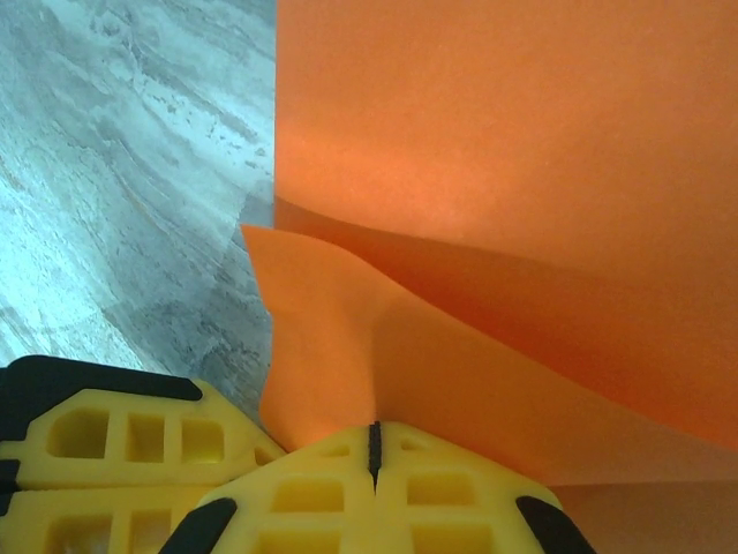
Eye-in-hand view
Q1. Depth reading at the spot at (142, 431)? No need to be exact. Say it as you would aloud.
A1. ten centimetres

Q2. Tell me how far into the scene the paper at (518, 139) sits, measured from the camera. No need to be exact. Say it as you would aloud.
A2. six centimetres

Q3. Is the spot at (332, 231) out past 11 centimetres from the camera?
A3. no

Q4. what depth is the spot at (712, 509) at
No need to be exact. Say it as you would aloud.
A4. six centimetres

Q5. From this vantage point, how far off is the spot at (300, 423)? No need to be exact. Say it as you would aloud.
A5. eleven centimetres

